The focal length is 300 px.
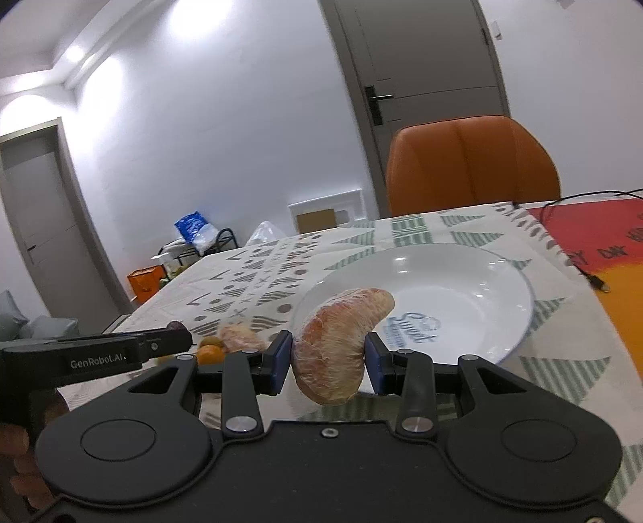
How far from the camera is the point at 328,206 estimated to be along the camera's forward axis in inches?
70.02

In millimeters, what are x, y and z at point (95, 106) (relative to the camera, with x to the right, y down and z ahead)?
(-2067, -1403, 1739)

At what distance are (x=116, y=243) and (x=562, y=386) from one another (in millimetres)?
3093

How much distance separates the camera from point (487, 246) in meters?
0.354

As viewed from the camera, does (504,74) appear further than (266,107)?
No

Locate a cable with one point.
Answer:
(591,278)

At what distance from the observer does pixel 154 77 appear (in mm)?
1588

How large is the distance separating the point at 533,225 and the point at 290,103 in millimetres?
1610

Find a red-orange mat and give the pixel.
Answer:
(595, 241)

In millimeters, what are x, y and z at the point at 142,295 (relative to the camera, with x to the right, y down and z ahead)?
(-1699, 272, 2334)

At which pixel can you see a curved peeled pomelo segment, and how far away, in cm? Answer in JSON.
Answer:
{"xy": [336, 342], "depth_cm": 12.6}

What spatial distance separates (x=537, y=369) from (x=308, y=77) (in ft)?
5.787

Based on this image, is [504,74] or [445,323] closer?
[445,323]

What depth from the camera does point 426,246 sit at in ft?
1.042

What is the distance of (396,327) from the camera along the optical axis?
26.7cm

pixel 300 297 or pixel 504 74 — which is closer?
pixel 300 297

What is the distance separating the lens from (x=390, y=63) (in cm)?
135.5

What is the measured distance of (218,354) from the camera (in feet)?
0.865

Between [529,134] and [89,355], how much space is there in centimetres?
92.3

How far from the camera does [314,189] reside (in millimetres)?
1788
